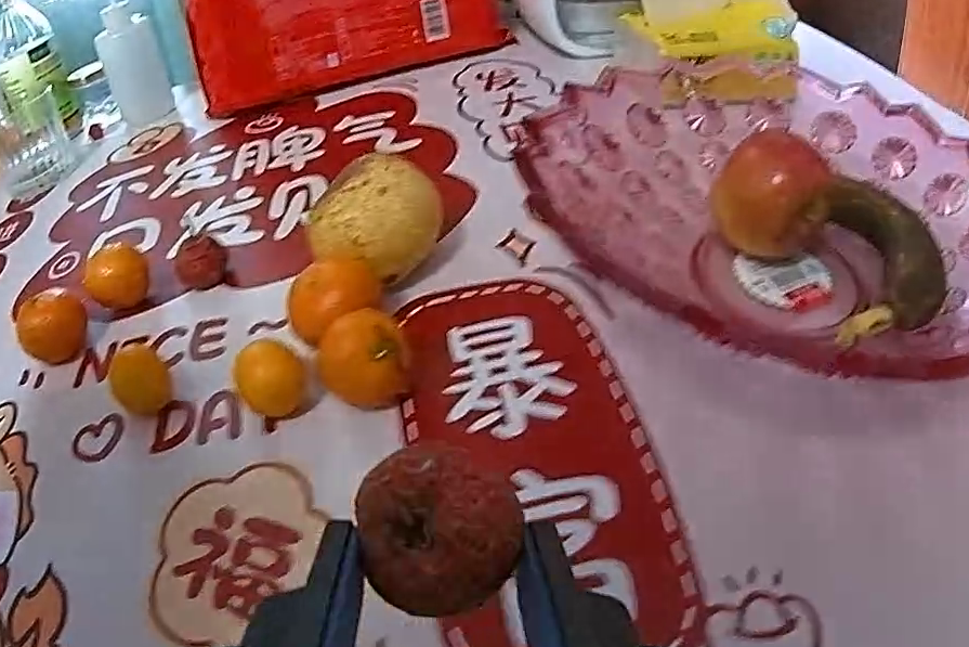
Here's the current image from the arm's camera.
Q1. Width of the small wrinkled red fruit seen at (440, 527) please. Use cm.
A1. about 2.9 cm

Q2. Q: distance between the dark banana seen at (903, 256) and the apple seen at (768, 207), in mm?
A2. about 72 mm

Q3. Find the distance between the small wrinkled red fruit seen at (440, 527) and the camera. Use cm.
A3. about 10.9 cm

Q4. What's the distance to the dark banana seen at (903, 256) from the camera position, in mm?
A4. about 251 mm

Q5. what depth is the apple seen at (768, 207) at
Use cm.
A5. about 28.3 cm

